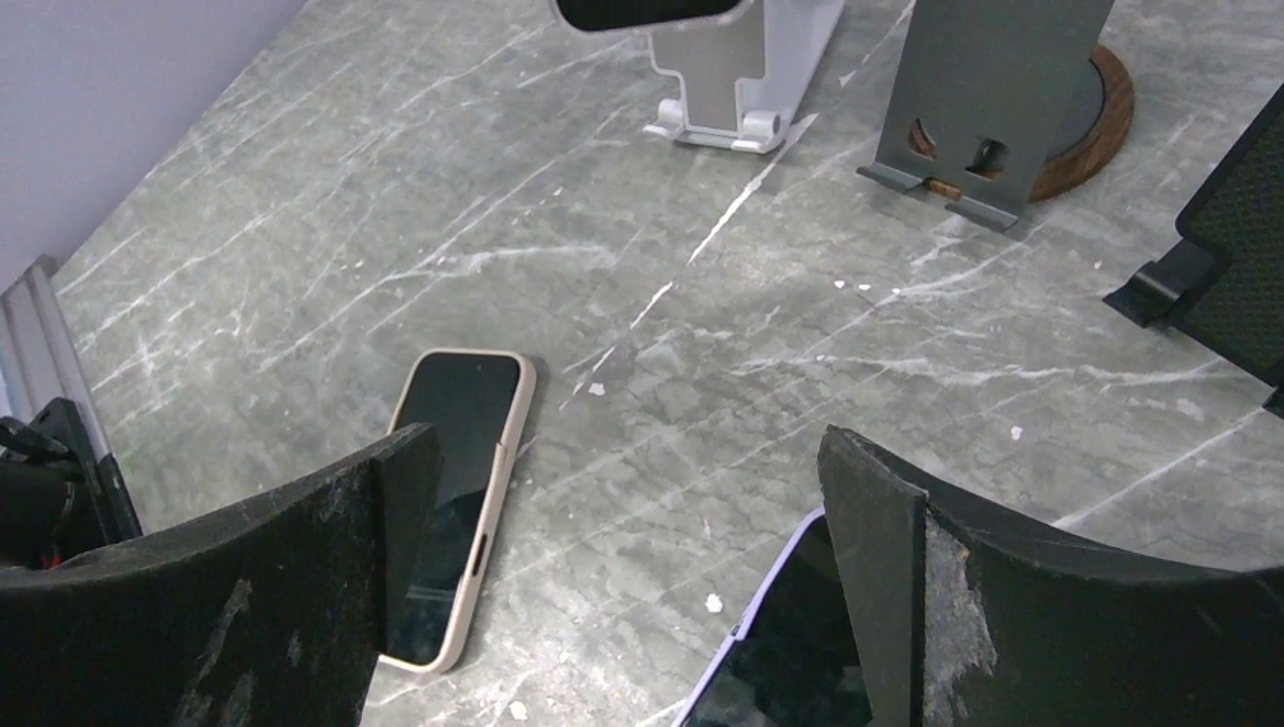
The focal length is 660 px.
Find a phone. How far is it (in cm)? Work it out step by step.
Pixel: (470, 386)
Edge pixels: (392, 664), (478, 350)
Size in the image = √((478 − 392)² + (664 − 350)²) = 326 px
Actual size ≈ 15.0 cm
Distance from the camera = focal length × actual size / size in the image = 660 × 15.0 / 326 = 30.4 cm
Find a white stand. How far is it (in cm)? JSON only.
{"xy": [742, 61], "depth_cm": 29.9}
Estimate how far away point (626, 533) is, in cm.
28.4
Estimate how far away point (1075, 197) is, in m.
0.266
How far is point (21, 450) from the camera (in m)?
0.443
